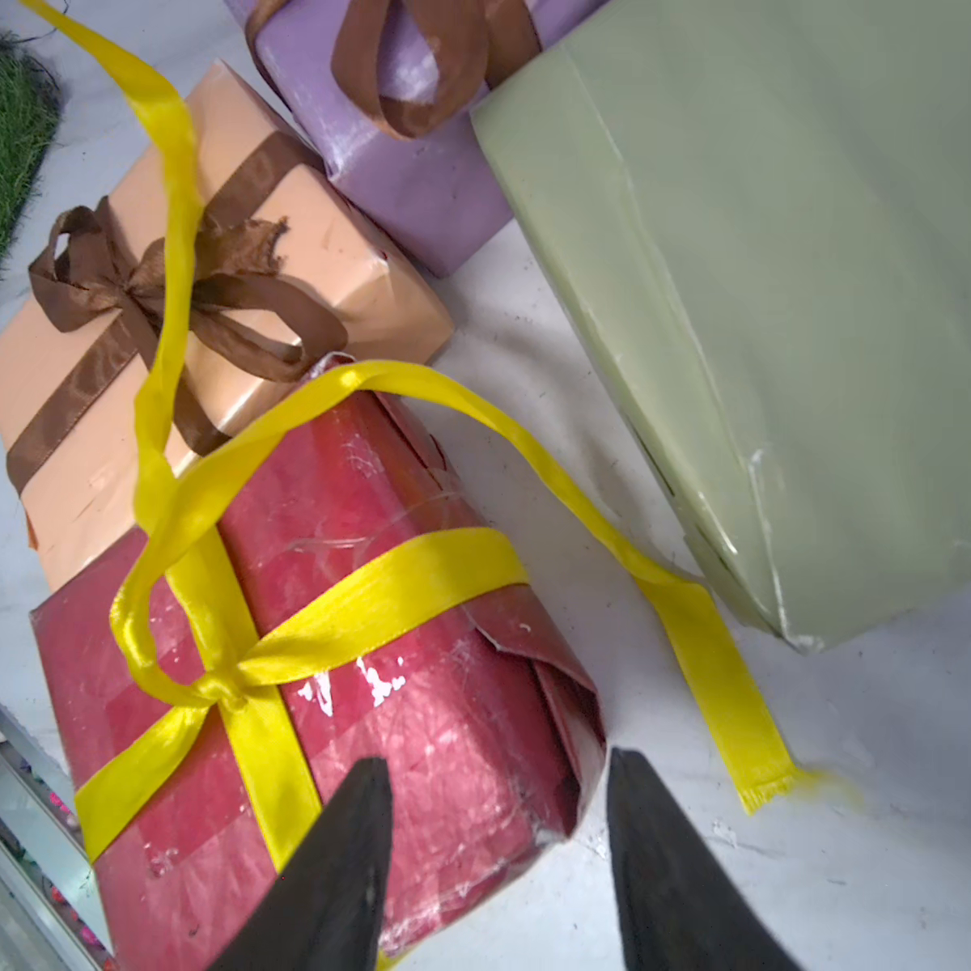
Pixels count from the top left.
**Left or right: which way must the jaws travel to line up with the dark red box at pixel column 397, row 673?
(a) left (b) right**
(a)

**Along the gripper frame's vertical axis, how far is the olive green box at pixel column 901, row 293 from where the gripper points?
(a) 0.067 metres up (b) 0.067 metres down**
(a)

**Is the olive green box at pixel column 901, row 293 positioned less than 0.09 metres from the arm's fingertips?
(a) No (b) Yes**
(a)

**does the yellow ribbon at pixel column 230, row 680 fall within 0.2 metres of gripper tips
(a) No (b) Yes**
(b)

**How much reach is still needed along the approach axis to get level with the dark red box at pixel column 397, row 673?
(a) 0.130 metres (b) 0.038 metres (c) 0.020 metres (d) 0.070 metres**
(b)

